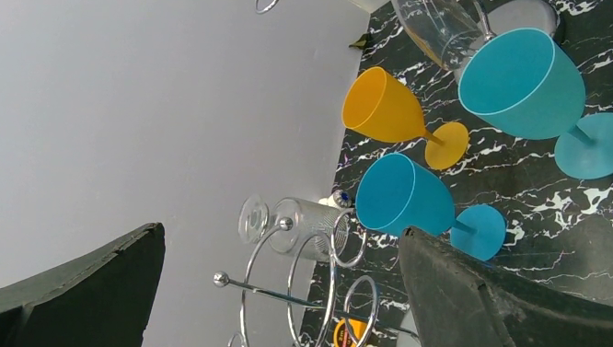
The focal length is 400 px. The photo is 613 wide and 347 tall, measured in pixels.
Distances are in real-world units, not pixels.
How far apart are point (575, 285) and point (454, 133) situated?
0.26m

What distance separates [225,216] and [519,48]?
50.0cm

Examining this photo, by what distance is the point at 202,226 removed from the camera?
2.181 ft

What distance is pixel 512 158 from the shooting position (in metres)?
0.50

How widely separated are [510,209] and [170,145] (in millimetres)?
509

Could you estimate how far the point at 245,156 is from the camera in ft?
2.38

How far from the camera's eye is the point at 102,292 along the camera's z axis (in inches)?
3.82

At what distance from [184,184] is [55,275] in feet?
1.93

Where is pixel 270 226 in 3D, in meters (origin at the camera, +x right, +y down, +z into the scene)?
(-0.039, 0.057, 0.422)

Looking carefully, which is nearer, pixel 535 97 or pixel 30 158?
pixel 535 97

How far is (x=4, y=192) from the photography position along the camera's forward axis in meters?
0.52

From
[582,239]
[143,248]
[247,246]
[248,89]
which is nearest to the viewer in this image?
[143,248]

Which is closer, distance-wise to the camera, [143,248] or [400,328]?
[143,248]

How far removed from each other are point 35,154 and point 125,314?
1.831 feet

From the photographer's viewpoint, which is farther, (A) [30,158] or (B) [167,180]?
(B) [167,180]

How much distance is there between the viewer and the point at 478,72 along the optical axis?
38.8cm

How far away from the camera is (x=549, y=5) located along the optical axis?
0.52 metres

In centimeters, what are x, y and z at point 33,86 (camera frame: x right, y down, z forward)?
(-39.9, -12.7, 56.0)

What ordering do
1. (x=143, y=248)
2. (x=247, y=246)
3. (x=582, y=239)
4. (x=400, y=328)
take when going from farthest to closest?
(x=247, y=246)
(x=400, y=328)
(x=582, y=239)
(x=143, y=248)

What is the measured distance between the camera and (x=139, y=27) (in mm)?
658

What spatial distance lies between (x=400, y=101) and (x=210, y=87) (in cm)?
36.5

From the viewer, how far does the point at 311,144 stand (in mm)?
808

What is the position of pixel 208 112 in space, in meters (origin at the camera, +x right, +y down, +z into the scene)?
(-0.175, -0.108, 0.702)
